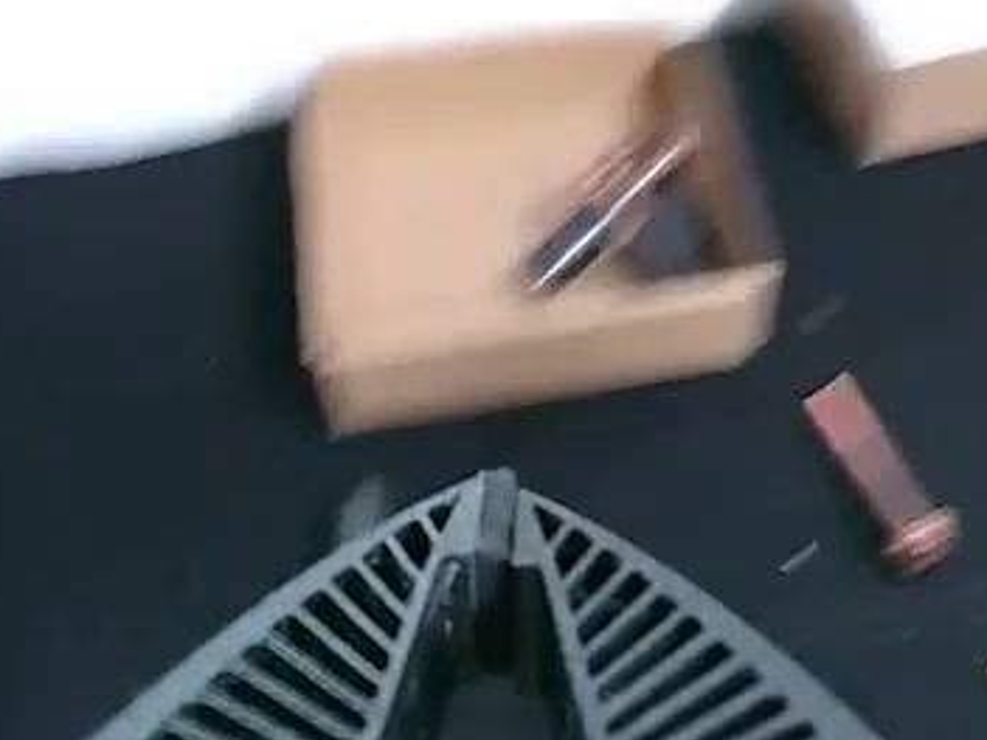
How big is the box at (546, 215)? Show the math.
Actual span ~ 17.8 cm
Edges: (298, 252), (757, 184)
Apparent span = sqrt((757 - 298)**2 + (252 - 184)**2) = 464 px
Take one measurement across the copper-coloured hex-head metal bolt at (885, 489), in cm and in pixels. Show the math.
Actual span ~ 7.1 cm
Edges: (815, 395), (938, 560)
Apparent span = sqrt((938 - 815)**2 + (560 - 395)**2) = 206 px
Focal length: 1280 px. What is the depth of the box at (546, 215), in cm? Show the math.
Depth = focal length * actual span / apparent span = 1280 * 17.8 / 464 = 49.1 cm
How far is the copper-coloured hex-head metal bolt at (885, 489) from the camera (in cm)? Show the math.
Depth = focal length * actual span / apparent span = 1280 * 7.1 / 206 = 44.1 cm
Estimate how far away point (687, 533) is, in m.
0.431
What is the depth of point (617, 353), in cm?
44.6
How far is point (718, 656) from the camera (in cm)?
9.9
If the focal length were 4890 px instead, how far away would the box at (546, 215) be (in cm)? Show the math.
Depth = focal length * actual span / apparent span = 4890 * 17.8 / 464 = 187.6 cm
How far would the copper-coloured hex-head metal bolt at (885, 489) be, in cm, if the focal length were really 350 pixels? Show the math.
Depth = focal length * actual span / apparent span = 350 * 7.1 / 206 = 12.1 cm
